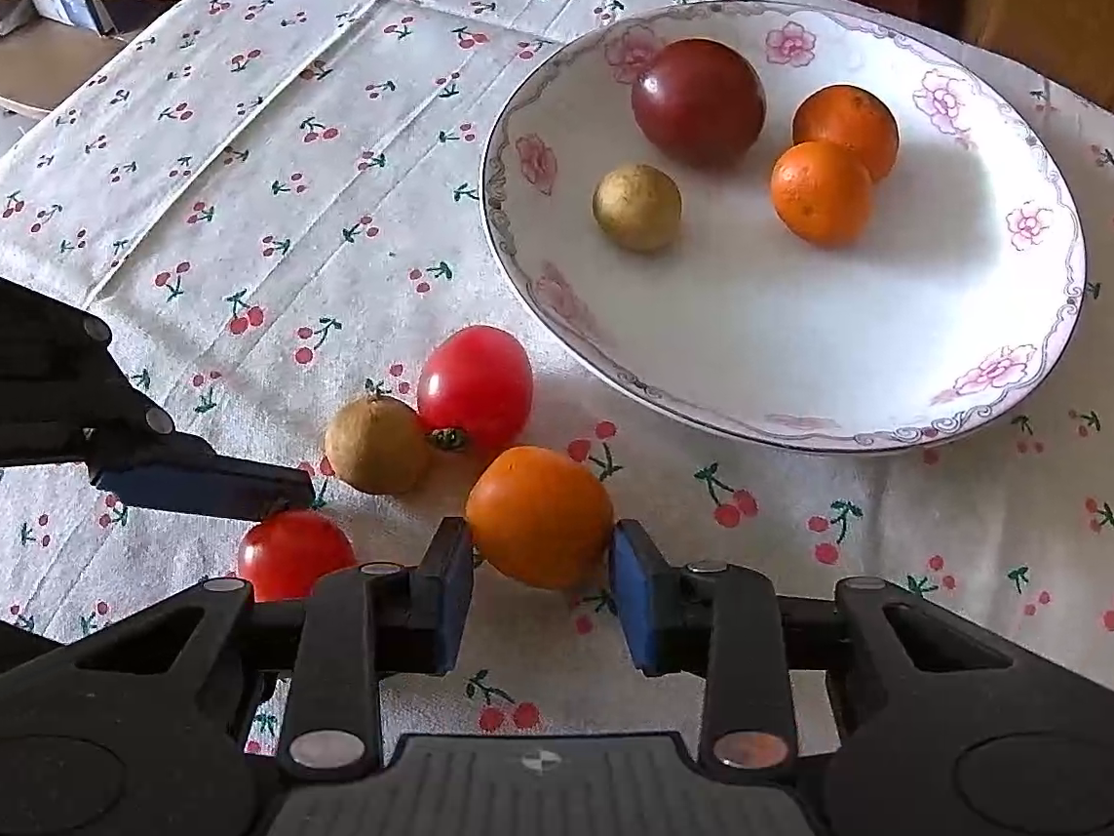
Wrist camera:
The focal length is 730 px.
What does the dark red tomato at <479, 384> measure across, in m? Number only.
0.028
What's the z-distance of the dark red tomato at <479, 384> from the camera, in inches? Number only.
7.0
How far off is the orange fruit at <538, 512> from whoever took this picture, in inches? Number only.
5.8
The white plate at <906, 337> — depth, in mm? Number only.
187
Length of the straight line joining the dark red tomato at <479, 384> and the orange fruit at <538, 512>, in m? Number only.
0.042
